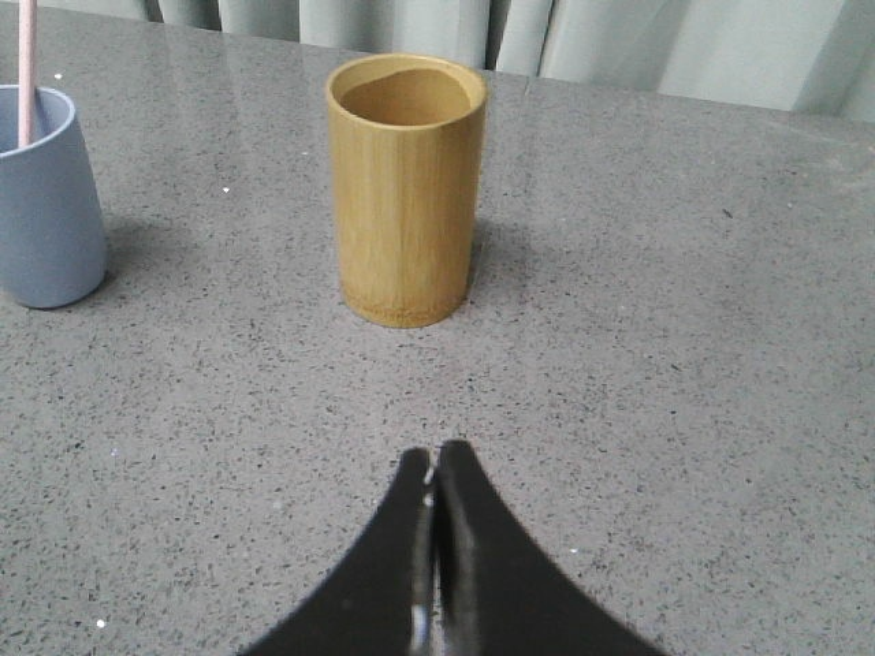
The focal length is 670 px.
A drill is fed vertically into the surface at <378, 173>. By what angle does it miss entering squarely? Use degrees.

Approximately 89°.

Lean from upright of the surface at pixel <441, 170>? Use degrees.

Approximately 2°.

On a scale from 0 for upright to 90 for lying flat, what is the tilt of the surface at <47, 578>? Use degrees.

Approximately 90°.

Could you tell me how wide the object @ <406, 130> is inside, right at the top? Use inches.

Approximately 3.0 in.

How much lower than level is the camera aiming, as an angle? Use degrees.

Approximately 45°.

